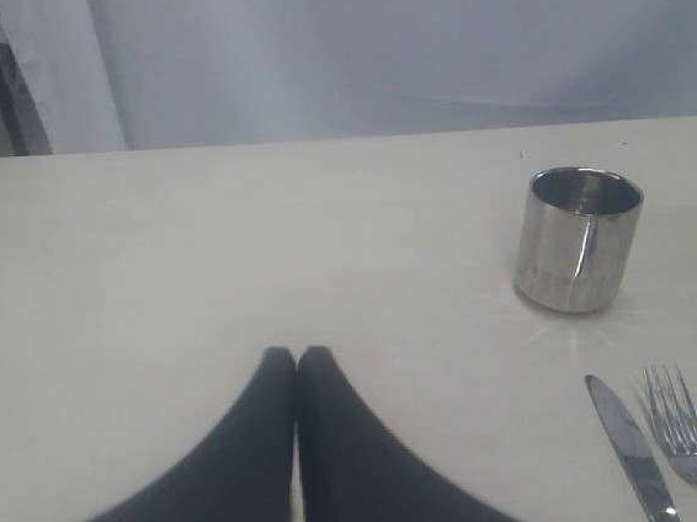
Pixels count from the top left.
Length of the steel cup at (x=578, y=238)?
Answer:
10.0 cm.
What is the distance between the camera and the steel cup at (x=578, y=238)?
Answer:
37.6 cm.
